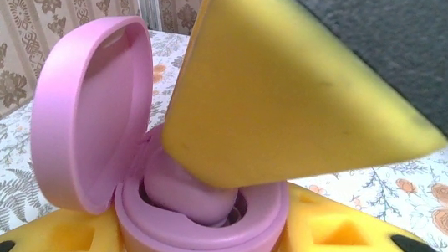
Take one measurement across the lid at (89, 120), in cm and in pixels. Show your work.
Actual span: about 3.9 cm
Opposite edges: (78, 209), (102, 18)
Span in pixels = sqrt((102 - 78)^2 + (209 - 18)^2) = 193 px
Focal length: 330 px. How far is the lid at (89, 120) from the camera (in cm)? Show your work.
Distance = focal length * actual span / span in pixels = 330 * 3.9 / 193 = 6.7 cm
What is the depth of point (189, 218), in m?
0.065
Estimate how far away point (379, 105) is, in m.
0.038
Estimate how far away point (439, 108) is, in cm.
3.8
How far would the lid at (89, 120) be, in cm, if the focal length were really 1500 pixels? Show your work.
Distance = focal length * actual span / span in pixels = 1500 * 3.9 / 193 = 30.3 cm
